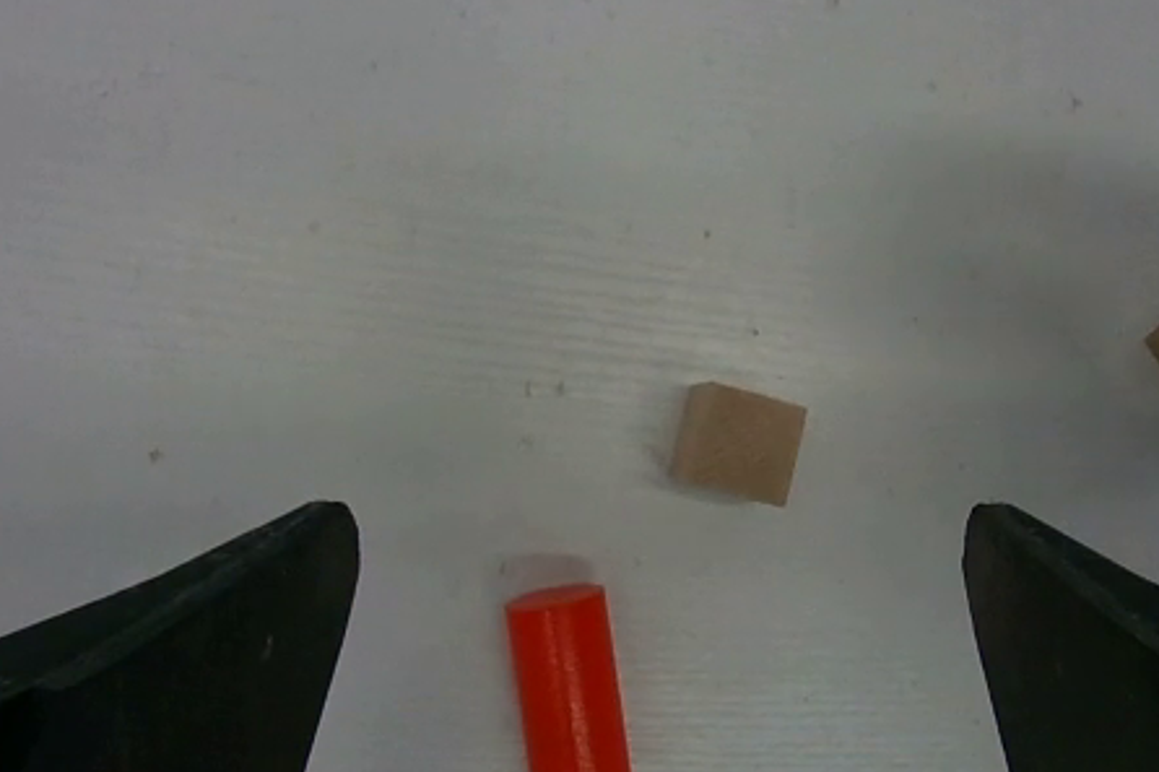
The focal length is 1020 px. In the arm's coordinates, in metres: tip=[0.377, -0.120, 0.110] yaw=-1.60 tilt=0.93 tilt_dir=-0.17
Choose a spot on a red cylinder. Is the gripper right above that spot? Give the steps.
Red cylinder: pixel (560, 627)
Going straight down, the gripper lands at: (584, 539)
Gap right in the image: about -0.007 m
Gap up in the image: about -0.018 m
Image right, in the arm's axes = (cos(yaw), sin(yaw)) = (cos(-1.60), sin(-1.60)) = (-0.029, -1.000)
Image up, in the arm's axes = (-sin(yaw), cos(yaw)) = (1.000, -0.029)
Move = gap right * image right + gap up * image up = -0.007 * (-0.029, -1.000) + (-0.018) * (1.000, -0.029) = (-0.018, 0.008) m
Target = tip + move = (0.377, -0.120) + (-0.018, 0.008) = (0.359, -0.112) m
Distance to move = sqrt((-0.018)^2 + 0.008^2) = 0.01970 m
Lined up (within 0.02 m)? 0.01970 < 0.02, so yes
